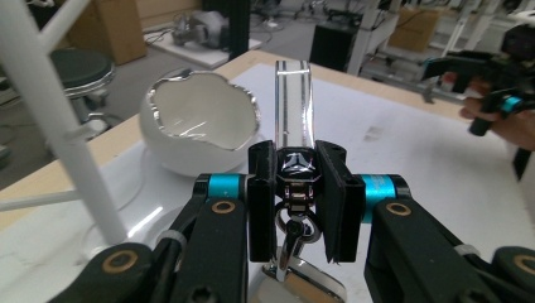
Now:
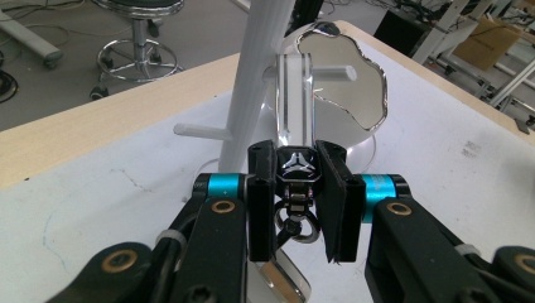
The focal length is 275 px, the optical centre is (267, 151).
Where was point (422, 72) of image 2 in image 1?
[330, 76]
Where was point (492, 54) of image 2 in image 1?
[423, 37]
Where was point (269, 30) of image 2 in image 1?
[44, 108]
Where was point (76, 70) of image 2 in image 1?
[28, 161]
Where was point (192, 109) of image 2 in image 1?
hidden
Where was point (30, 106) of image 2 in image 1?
out of view
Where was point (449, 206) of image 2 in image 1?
hidden
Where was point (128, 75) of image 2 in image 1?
hidden
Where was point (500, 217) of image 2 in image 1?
hidden
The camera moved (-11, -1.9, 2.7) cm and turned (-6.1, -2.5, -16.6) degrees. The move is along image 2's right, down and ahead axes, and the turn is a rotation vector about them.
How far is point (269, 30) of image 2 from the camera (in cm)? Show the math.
Same point in image 1: (44, 108)
Lens distortion: small
With the camera's turn undone = (44, 108) rotated by (6.1, 2.5, 16.6) degrees = (81, 19)
Disparity in x = 81 - 269 = -188 px
Pixels from centre = 81 - 267 = -186 px
Depth = (focal length * move right - pixels from centre * move ahead) / disparity = (275 * (-11) - (-186) * 2.7) / (-188) = (-3025 - (-502.2)) / (-188) = -2522.8 / (-188) = 13.4 cm
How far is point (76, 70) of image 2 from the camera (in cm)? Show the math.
Same point in image 1: (28, 161)
Lens distortion: small
With the camera's turn undone = (28, 161) rotated by (6.1, 2.5, 16.6) degrees = (56, 67)
Disparity in x = 56 - 76 = -20 px
Pixels from centre = 56 - 267 = -211 px
Depth = (focal length * move right - pixels from centre * move ahead) / disparity = (275 * (-11) - (-211) * 2.7) / (-20) = (-3025 - (-569.7)) / (-20) = -2455.3 / (-20) = 122.8 cm
